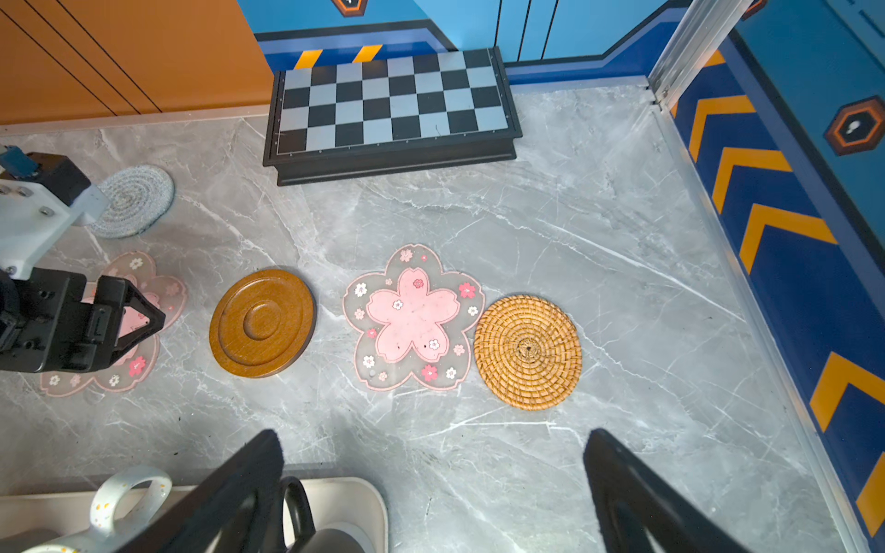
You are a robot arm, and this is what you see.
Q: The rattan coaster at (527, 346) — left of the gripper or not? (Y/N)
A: N
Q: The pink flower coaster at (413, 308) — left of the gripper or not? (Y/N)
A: Y
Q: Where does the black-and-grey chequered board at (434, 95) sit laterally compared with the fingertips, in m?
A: right 0.010 meters
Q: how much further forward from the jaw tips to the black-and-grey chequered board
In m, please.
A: about 0.397 meters
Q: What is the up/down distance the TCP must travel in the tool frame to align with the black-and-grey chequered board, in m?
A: up 0.093 meters
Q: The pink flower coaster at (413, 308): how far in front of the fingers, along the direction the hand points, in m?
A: about 0.223 meters
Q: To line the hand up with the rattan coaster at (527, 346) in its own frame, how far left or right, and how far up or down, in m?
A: right 0.100 meters and down 0.121 meters
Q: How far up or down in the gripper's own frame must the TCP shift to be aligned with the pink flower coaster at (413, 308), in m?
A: down 0.101 meters
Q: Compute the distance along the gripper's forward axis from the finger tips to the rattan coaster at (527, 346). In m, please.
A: about 0.185 meters
